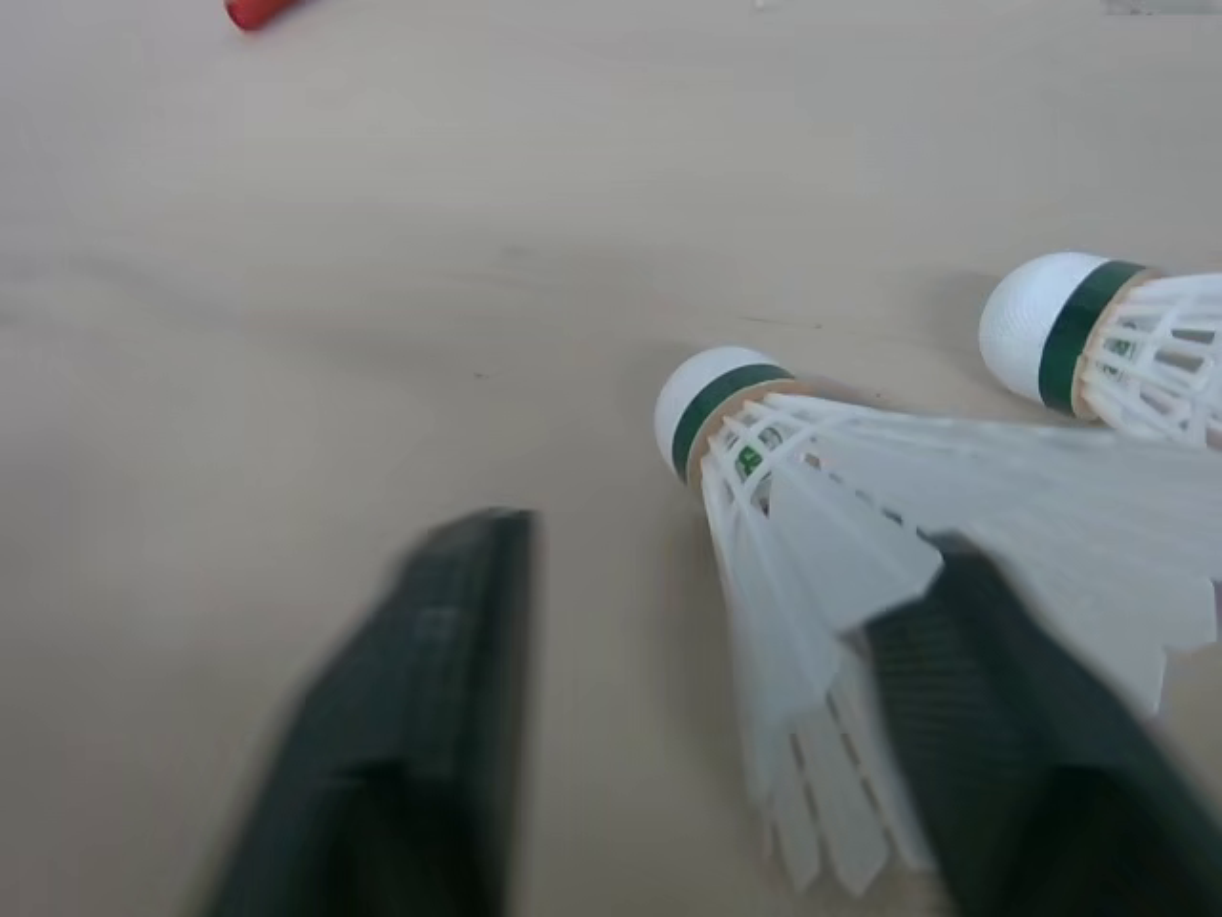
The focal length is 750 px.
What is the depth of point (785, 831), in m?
0.090
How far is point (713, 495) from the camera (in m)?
0.117
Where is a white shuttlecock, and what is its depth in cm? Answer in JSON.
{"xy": [1114, 342], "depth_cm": 12.5}
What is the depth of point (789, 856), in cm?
8.9
